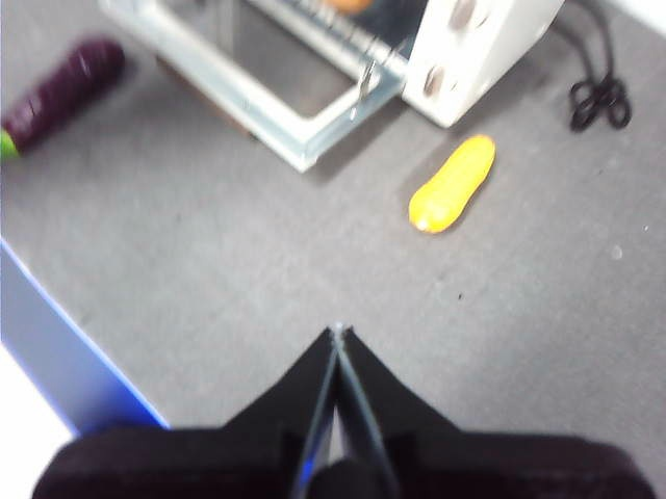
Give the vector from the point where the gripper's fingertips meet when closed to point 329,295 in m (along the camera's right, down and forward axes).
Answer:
(-0.011, 0.018, 0.294)

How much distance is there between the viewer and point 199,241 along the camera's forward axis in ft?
1.43

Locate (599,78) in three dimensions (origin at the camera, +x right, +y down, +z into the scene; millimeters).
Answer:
(324, -213, 590)

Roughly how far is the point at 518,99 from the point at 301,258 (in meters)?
0.33

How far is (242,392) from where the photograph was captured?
38.2 cm

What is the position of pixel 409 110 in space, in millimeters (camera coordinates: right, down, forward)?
(78, -157, 535)

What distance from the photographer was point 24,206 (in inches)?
16.88

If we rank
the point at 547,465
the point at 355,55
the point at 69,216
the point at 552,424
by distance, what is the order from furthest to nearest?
the point at 355,55 > the point at 69,216 > the point at 552,424 > the point at 547,465

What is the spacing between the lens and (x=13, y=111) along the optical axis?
436mm

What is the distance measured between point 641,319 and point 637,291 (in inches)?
1.15

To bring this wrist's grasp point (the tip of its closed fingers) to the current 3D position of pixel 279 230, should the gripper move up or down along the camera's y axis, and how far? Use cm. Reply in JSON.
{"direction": "up", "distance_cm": 4.3}

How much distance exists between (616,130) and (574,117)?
0.245 ft

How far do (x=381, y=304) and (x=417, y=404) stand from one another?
0.34 m

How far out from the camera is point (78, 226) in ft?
1.40

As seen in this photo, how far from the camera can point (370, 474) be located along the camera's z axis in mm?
80

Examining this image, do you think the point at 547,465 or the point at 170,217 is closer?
the point at 547,465

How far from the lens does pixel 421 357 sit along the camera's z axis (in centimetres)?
41.2

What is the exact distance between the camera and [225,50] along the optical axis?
54.1cm

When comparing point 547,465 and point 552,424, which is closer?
point 547,465

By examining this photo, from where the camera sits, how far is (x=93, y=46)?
18.26 inches

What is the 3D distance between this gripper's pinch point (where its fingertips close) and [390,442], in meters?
0.06

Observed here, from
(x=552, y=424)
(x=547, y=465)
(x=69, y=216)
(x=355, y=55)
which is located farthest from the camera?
(x=355, y=55)

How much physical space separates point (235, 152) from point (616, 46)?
521mm

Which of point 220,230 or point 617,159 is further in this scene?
point 617,159

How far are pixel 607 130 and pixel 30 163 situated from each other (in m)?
0.62

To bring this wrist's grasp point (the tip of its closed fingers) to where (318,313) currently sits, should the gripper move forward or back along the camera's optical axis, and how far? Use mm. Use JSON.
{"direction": "forward", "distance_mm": 285}

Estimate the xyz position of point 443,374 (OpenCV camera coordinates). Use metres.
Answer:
(0.089, 0.110, 0.408)
